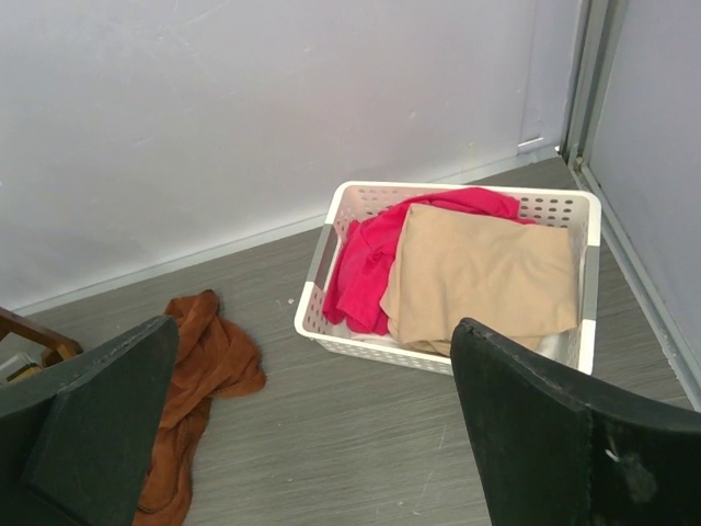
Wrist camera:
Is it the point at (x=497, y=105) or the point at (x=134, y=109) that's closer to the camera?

point at (x=134, y=109)

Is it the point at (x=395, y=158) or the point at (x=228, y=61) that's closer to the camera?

point at (x=228, y=61)

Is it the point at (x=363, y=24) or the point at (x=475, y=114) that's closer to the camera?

point at (x=363, y=24)

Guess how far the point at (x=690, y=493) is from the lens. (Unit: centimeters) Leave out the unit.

6

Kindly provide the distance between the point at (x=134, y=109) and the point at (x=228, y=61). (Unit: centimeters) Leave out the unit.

12

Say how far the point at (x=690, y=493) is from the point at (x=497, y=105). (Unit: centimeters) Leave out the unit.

60

